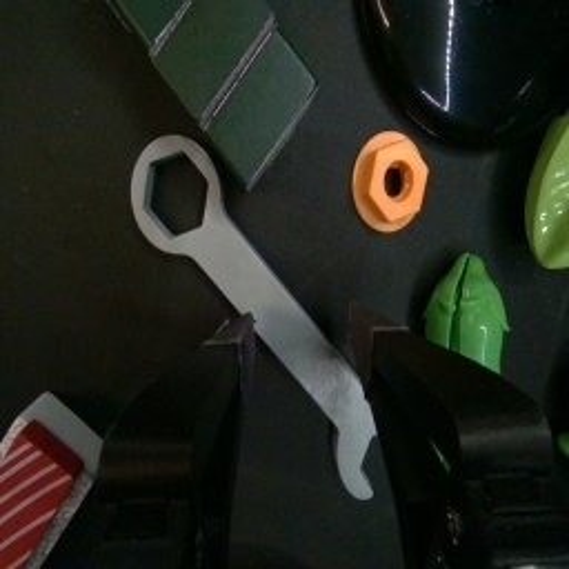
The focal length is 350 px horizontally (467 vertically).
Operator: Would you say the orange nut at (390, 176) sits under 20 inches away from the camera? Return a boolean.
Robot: true
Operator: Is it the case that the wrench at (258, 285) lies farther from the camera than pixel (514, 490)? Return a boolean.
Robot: true
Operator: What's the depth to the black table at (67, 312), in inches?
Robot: 6.2 inches
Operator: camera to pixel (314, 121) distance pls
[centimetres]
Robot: 16.3 centimetres
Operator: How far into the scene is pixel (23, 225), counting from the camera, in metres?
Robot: 0.152 metres
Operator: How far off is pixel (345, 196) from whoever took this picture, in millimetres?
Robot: 168 millimetres
